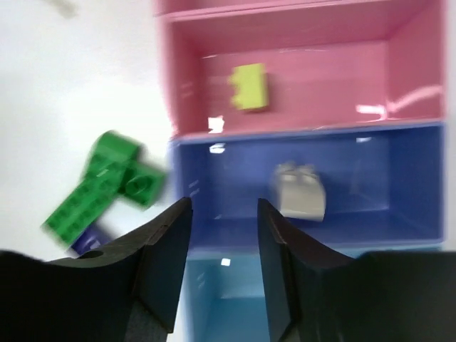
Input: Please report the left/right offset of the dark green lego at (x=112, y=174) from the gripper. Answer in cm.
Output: 9.5 cm left
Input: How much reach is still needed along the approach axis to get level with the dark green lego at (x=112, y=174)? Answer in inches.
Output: 2.5 in
